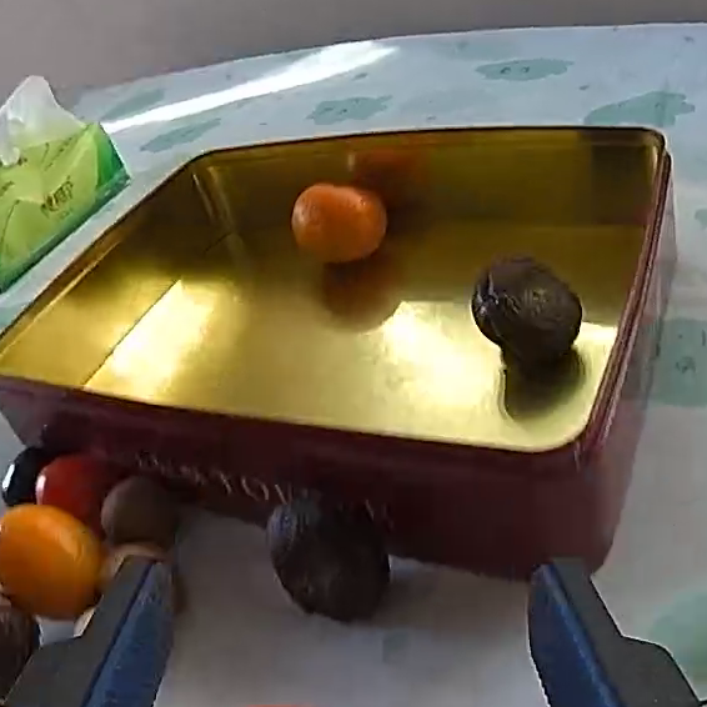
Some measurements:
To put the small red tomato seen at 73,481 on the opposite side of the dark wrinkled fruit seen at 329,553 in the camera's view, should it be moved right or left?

Right.

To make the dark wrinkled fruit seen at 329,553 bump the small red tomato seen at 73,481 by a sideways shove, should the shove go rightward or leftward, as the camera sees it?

Leftward.

